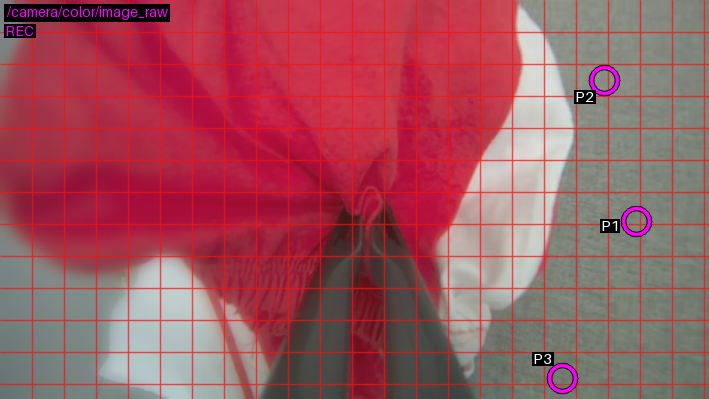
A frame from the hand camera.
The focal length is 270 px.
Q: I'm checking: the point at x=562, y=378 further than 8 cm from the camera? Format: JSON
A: {"answer": true}
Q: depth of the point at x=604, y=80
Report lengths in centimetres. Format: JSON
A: {"answer_cm": 12.7}
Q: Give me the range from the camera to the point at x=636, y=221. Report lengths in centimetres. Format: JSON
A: {"answer_cm": 10.7}
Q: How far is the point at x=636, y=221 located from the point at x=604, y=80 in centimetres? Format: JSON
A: {"answer_cm": 7.0}
